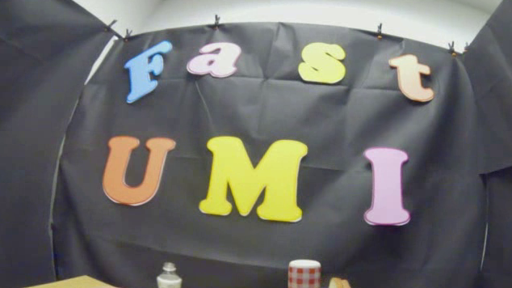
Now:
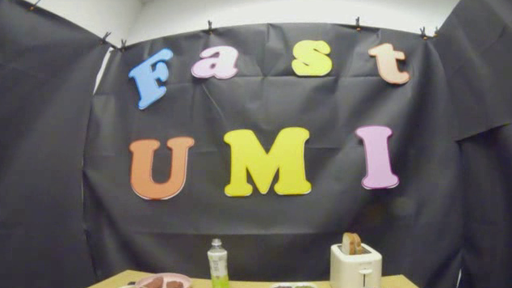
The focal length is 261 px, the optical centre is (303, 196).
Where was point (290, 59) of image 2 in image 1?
[297, 62]
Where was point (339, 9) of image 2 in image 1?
[362, 15]
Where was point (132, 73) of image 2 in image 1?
[128, 63]
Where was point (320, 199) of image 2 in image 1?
[311, 230]
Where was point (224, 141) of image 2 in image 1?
[208, 148]
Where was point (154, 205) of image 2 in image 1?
[122, 210]
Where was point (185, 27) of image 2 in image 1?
[193, 22]
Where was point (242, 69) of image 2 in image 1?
[242, 69]
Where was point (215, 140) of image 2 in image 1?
[198, 145]
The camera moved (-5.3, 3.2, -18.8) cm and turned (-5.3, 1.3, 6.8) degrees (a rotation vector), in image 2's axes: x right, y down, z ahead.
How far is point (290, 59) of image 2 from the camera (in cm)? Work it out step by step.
Match in image 1: (297, 62)
Lens distortion: too large to triangulate
Estimated depth: about 103.5 cm
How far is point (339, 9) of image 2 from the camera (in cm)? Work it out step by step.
Match in image 1: (362, 15)
Lens distortion: too large to triangulate
Estimated depth: about 105.8 cm
